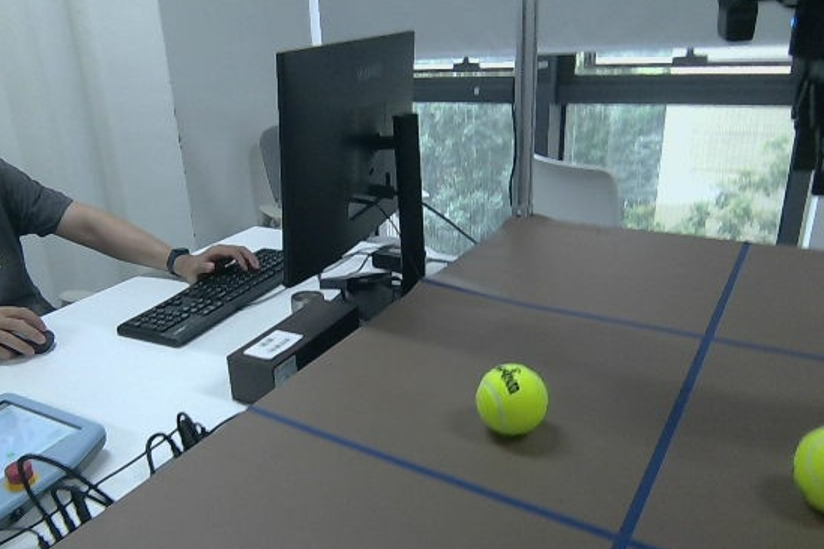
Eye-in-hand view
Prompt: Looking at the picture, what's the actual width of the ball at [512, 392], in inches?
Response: 2.6 inches.

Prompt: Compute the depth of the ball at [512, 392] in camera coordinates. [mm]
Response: 659 millimeters.

